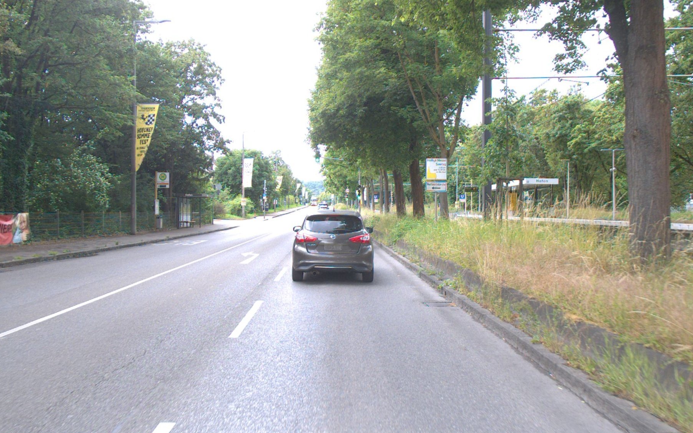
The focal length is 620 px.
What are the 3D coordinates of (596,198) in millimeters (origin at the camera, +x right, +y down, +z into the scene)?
(4315, -297, 10747)

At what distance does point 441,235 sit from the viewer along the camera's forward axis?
17.1 m

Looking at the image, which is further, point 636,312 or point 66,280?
point 66,280

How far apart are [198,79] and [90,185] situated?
844 inches

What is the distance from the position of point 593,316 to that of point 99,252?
19.6 m

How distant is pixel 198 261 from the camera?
1797 centimetres

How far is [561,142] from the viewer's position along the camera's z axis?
159 feet

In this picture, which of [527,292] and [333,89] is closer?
[527,292]

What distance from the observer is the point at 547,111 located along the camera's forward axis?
53.0 m

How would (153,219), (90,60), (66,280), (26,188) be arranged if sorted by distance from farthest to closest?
(153,219) → (26,188) → (90,60) → (66,280)

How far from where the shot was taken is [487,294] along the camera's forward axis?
910cm

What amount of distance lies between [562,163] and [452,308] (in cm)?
4545

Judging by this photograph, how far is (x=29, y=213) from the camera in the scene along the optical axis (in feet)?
74.3

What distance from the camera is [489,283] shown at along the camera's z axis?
29.1 ft

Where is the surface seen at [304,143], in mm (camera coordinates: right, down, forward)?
(-2315, -3805, 34007)

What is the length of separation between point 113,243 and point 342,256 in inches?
642

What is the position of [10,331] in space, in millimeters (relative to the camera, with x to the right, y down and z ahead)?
(-4161, 1353, 7690)

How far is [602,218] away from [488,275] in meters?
2.57

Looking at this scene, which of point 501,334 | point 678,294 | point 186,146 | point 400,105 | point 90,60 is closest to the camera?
point 678,294

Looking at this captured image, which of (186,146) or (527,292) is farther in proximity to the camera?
(186,146)

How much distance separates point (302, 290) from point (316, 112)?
18.7 m

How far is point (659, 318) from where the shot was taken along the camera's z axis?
17.6 feet

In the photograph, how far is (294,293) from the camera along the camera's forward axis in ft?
38.0
